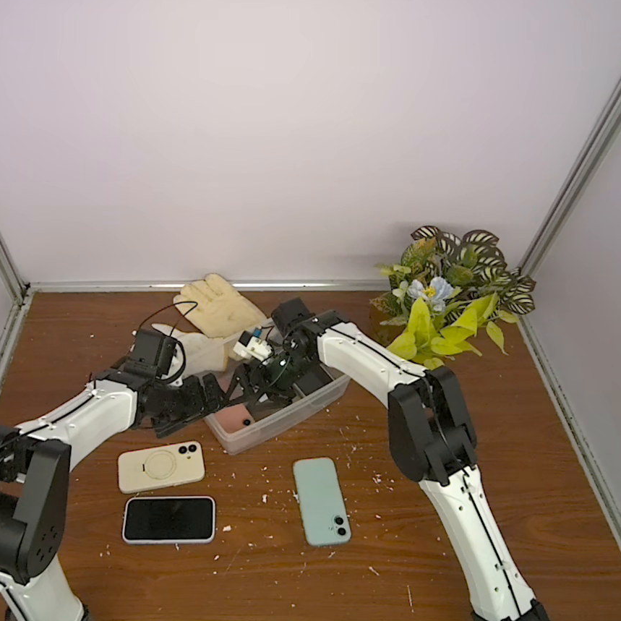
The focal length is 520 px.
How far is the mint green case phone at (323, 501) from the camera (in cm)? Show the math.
Endpoints: (315, 458), (331, 544)
True span ≈ 14.8 cm
Apparent span = √((331 − 315)² + (544 − 458)²) = 87 px
Distance = focal length × true span / apparent span = 520 × 14.8 / 87 = 88.5 cm
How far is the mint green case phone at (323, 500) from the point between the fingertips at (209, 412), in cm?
25.0
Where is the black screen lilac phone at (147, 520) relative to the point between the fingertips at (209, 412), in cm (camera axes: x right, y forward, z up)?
-10.2, -5.5, -17.6
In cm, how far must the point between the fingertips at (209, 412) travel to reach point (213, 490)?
13.6
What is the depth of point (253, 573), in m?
0.835
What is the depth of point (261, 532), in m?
0.875
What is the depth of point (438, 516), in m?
0.696
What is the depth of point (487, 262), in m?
0.926
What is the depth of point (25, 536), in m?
0.475
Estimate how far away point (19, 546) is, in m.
0.478
